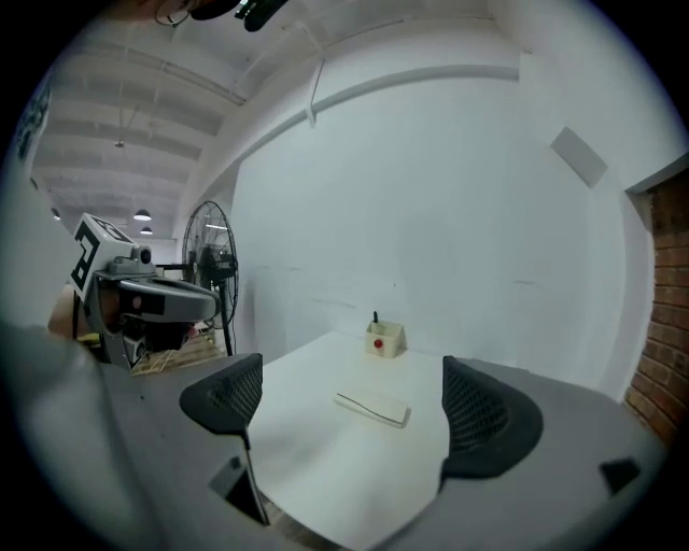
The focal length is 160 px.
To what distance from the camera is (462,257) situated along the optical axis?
519mm

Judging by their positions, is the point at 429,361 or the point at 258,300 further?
the point at 258,300

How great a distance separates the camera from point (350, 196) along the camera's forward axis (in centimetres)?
74.3

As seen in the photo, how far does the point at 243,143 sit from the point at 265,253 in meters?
1.372

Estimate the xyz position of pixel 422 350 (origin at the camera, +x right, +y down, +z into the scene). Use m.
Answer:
(0.306, 0.295, 0.587)

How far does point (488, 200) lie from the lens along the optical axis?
460 millimetres

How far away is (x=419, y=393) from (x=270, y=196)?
137.5cm

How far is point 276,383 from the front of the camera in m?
0.393

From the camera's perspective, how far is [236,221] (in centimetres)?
136.8

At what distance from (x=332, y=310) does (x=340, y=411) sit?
0.508 meters

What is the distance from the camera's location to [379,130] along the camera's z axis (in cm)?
65.6

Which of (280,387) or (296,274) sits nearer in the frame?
(280,387)

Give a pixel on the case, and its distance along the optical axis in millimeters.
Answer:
[373, 407], 319 millimeters

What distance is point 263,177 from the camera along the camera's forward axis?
113.7 cm

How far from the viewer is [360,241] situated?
72.2cm

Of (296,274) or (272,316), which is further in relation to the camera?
(272,316)

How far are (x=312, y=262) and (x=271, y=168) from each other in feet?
2.954

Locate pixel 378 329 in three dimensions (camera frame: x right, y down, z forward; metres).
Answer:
(0.129, 0.212, 0.626)
